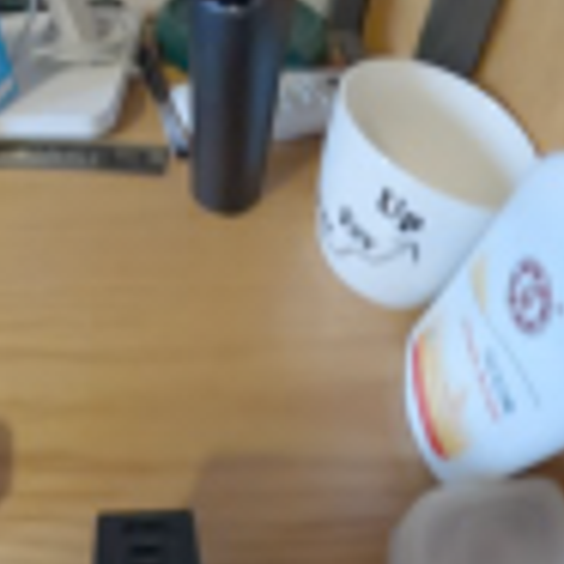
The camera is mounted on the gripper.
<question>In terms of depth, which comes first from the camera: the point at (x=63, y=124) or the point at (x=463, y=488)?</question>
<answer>Should be the point at (x=463, y=488).</answer>
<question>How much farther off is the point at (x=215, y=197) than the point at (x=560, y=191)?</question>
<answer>My estimate is 13.1 cm.</answer>
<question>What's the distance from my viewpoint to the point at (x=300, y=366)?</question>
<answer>Around 24.4 cm.</answer>
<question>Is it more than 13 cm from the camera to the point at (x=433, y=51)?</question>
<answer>yes</answer>
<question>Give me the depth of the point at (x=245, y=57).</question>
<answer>The point at (x=245, y=57) sits about 20.4 cm away.</answer>
